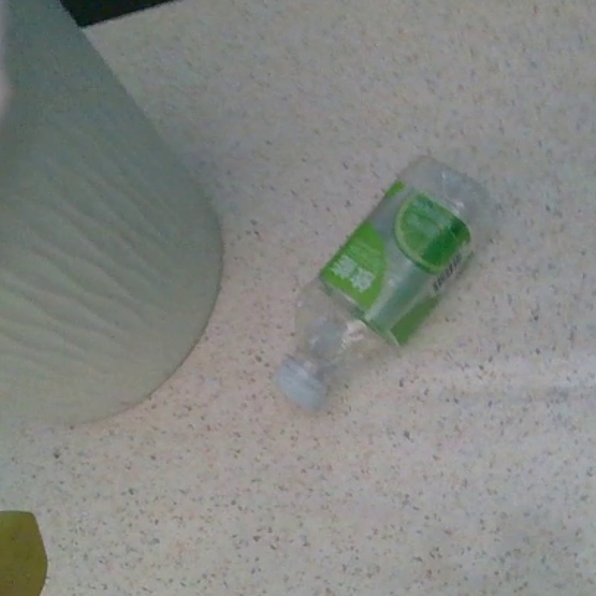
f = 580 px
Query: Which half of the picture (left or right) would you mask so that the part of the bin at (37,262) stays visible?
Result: right
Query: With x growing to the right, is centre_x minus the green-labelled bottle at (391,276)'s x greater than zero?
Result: no
